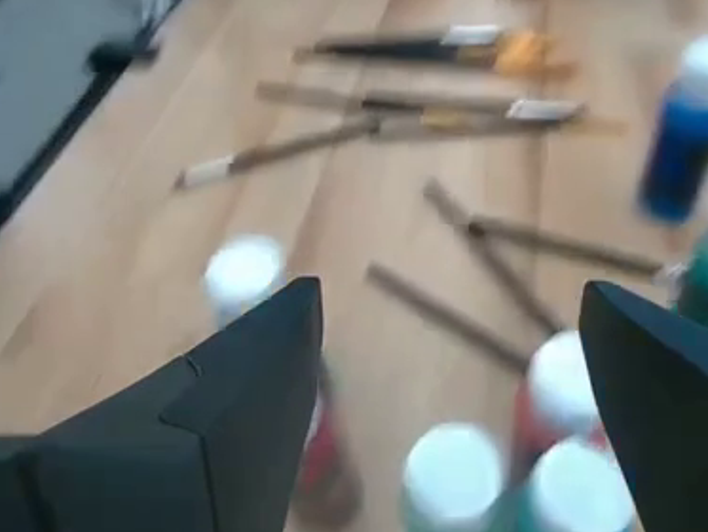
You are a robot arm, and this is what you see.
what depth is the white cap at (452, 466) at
About 16.9 centimeters
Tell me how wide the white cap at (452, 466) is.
About 2.8 centimeters
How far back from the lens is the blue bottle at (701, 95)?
About 28.9 centimeters
